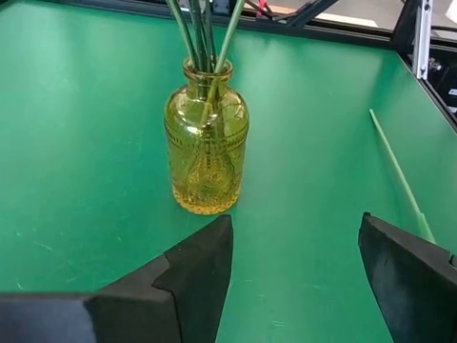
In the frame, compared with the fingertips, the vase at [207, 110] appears higher.
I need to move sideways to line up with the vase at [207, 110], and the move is 5 cm left.
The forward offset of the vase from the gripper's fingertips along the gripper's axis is 12 cm.
